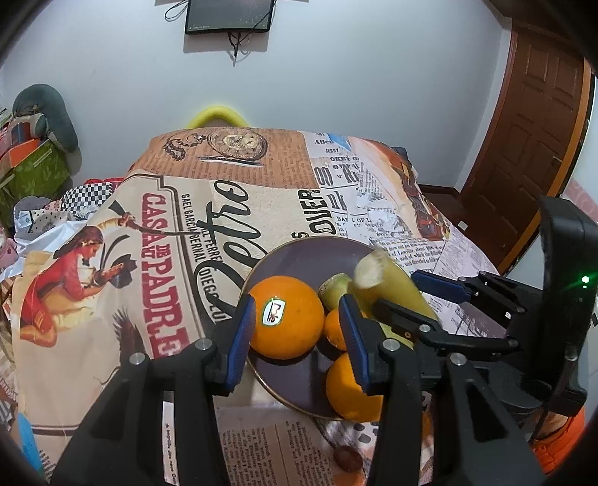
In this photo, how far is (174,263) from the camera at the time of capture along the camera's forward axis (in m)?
0.228

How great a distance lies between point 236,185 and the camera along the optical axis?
14.21 inches

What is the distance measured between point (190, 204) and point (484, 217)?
2135mm

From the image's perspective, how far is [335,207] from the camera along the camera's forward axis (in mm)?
371

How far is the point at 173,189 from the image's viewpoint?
1.042ft

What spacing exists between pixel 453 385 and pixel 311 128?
4.410 ft

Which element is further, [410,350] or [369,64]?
[369,64]

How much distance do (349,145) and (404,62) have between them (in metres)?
1.089

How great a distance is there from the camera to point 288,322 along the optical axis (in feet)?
0.496

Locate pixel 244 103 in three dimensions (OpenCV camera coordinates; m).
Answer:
(-0.279, -0.708, 1.006)

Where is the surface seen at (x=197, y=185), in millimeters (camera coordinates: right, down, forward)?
(-162, -91, 338)

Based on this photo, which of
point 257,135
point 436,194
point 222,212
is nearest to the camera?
point 222,212

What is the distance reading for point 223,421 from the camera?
13.3cm

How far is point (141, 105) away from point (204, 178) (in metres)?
0.982

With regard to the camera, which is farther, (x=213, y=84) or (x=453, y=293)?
(x=213, y=84)

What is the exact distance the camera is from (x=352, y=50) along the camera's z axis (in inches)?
35.19

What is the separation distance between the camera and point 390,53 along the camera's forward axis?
36.14 inches

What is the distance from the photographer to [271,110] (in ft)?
3.523

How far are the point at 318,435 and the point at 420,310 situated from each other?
12.7 cm

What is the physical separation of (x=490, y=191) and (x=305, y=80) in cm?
169.5

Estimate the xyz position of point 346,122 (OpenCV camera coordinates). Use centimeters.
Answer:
(28.2, -70.7, 121.8)

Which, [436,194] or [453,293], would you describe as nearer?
[453,293]

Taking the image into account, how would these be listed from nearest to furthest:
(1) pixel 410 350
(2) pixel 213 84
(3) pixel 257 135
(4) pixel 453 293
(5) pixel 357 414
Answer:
(1) pixel 410 350
(5) pixel 357 414
(4) pixel 453 293
(3) pixel 257 135
(2) pixel 213 84
